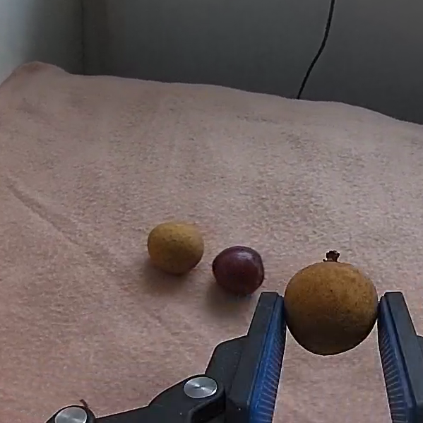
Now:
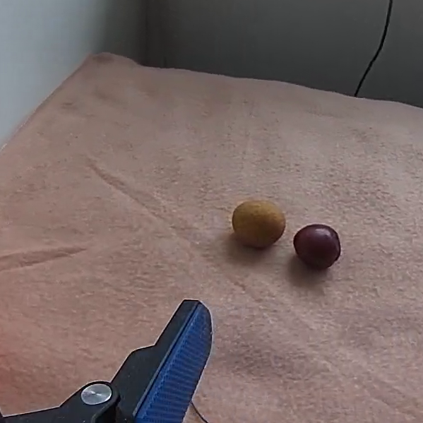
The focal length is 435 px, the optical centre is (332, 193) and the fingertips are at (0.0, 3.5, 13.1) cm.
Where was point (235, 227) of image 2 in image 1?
[150, 252]
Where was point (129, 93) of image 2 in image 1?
[55, 105]
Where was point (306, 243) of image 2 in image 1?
[225, 269]
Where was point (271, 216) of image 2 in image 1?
[187, 240]
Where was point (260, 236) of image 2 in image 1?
[176, 262]
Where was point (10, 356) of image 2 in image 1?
out of view
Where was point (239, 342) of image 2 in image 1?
[153, 381]
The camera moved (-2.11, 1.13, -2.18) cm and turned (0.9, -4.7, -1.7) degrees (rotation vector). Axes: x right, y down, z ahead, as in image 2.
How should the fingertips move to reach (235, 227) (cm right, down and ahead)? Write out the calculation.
Same point in image 1: (150, 252)
Lens distortion: too large to triangulate
Depth by eye: about 21.9 cm
Right of the camera = (x - centre x) * depth / focal length = (235 - 332) * 21.9 / 435 = -4.9 cm
Down from the camera = (y - centre y) * depth / focal length = (227 - 193) * 21.9 / 435 = 1.7 cm
From the fingertips = (right, down, depth) - fingertips = (-4.9, 1.7, 21.9) - (0.0, 3.5, 13.1) = (-4.9, -1.8, 8.8) cm
Between the fingers? no
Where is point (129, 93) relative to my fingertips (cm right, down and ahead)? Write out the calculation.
Same point in image 1: (55, 105)
Lens distortion: too large to triangulate
Depth by eye: about 30.1 cm
Right of the camera: about -15.5 cm
Down from the camera: about -7.6 cm
From the fingertips = (right, down, depth) - fingertips = (-15.5, -7.6, 30.1) - (0.0, 3.5, 13.1) = (-15.5, -11.1, 17.0) cm
Between the fingers? no
